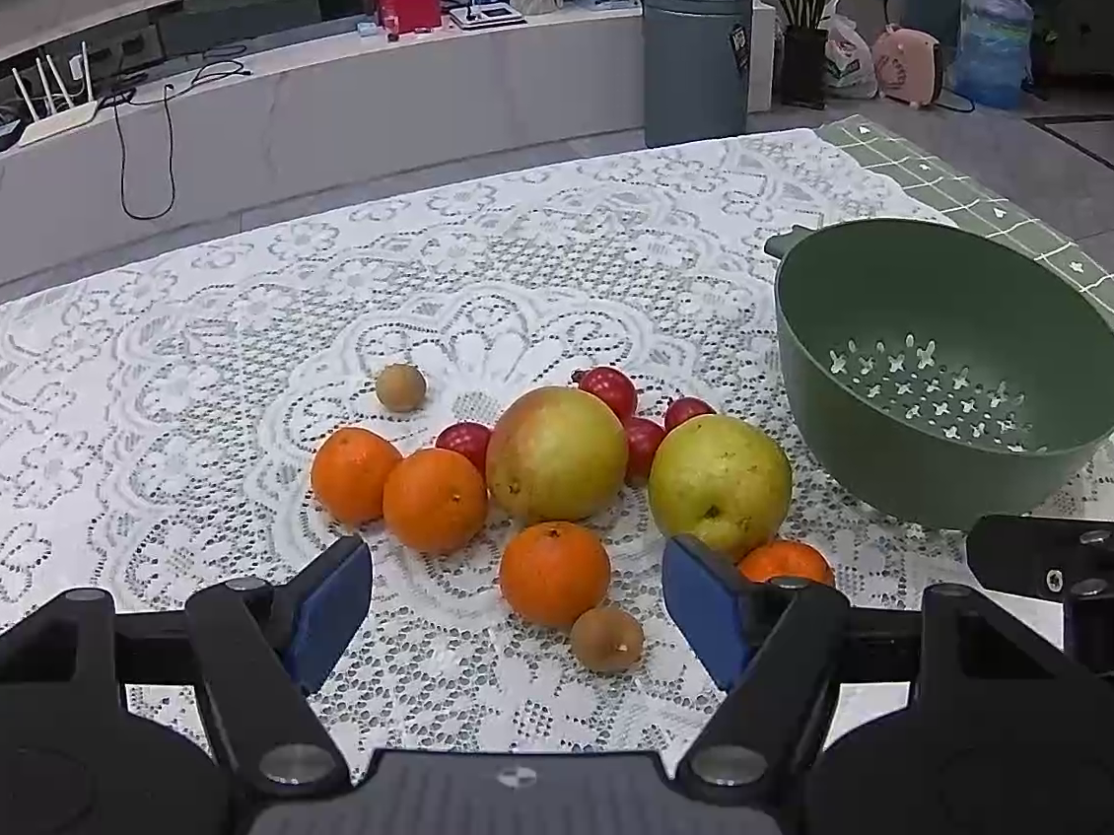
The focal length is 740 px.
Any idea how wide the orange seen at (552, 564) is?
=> Around 1.8 in, I'd say.
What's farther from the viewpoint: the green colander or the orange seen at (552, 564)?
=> The green colander is farther.
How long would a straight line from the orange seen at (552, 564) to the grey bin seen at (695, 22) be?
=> Roughly 57.5 in.
